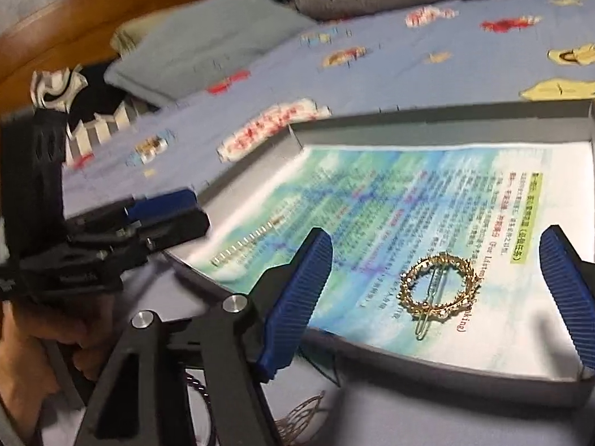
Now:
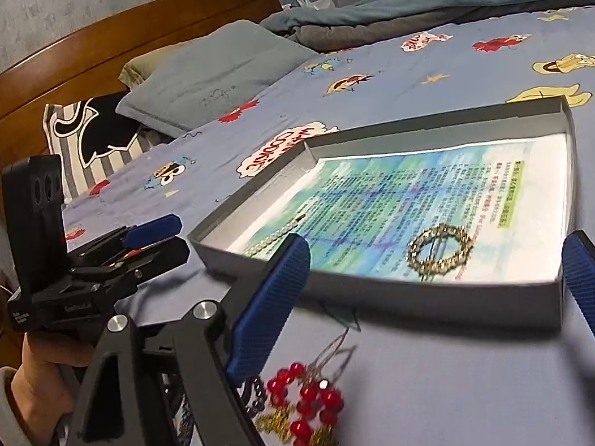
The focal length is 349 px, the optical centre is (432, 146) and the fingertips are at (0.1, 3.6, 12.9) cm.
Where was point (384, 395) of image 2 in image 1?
out of view
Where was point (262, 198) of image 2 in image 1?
[239, 190]
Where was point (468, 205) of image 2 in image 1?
[475, 227]
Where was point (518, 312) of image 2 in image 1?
[533, 393]
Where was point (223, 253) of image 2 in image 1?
[180, 263]
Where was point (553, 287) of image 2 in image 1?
[582, 383]
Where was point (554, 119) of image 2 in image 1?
[580, 124]
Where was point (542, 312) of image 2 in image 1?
[560, 396]
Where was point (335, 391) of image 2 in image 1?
out of view
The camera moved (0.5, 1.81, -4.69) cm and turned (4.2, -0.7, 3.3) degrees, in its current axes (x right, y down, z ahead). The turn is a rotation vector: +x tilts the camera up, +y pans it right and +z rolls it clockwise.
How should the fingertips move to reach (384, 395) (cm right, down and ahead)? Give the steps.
In image 1: out of view, so can't triangulate
Estimated depth ≈ 12.2 cm
Right of the camera ≈ -2.1 cm
Down from the camera ≈ 10.9 cm
From the fingertips = (right, down, depth) - fingertips = (-2.1, 10.9, 12.2) - (0.1, 3.6, 12.9) = (-2.2, 7.3, -0.7) cm
Would closing now pinch that exact spot? no
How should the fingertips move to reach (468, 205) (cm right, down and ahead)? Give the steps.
In image 1: (475, 227)
Lens distortion: small
Without the rotation = (475, 227) rotated by (-4.2, 0.7, -3.3) degrees = (486, 252)
Disparity in y = 252 - 205 = 47 px
Pixels from centre = 252 - 146 = 106 px
Depth = (focal length * move down - pixels from centre * move ahead) / disparity = (349 * 1.81 - 106 * (-4.69)) / 47 = (631.69 - (-497.14)) / 47 = 1128.83 / 47 = 24.0 cm
Right of the camera = (x - centre x) * depth / focal length = (468 - 432) * 24.0 / 349 = 2.5 cm
Down from the camera = (y - centre y) * depth / focal length = (205 - 146) * 24.0 / 349 = 4.1 cm
From the fingertips = (right, down, depth) - fingertips = (2.5, 4.1, 24.0) - (0.1, 3.6, 12.9) = (2.4, 0.5, 11.1) cm
Would closing now pinch that exact spot? no
